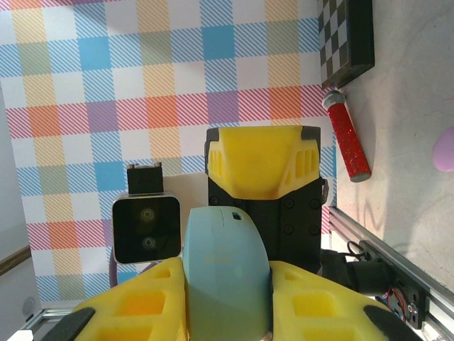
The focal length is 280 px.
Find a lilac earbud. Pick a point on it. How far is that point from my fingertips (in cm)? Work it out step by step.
Where the fingertips would meet: pixel (228, 276), depth ≈ 9.3 cm
Lilac earbud: pixel (443, 147), depth ≈ 32.1 cm
Ahead = object depth − fingertip depth = 32.1 − 9.3 = 22.8 cm
Right of the fingertips ≈ 25.5 cm
Down from the fingertips ≈ -6.3 cm
Distance = √(ahead² + right² + down²) = √(22.8² + 25.5² + (-6.3)²) = 34.8 cm
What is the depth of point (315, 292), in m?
0.069
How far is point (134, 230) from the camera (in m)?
0.169
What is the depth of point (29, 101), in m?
0.809
